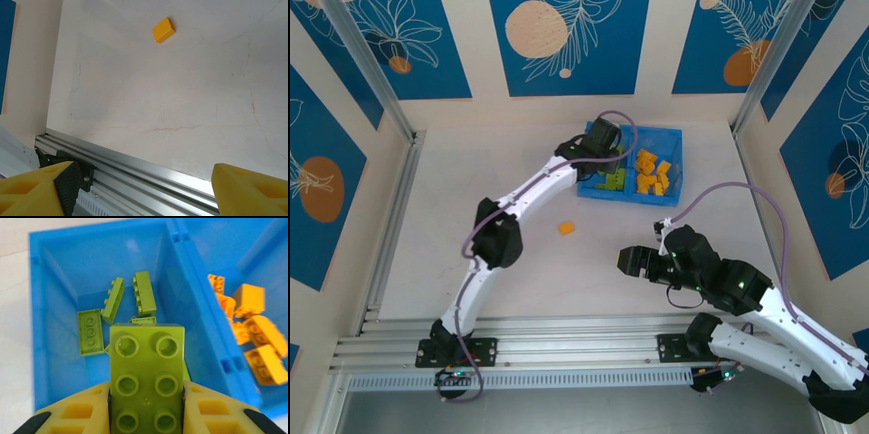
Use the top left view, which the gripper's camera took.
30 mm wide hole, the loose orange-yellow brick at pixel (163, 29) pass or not no
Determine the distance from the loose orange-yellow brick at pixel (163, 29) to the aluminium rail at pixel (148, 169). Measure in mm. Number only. 271
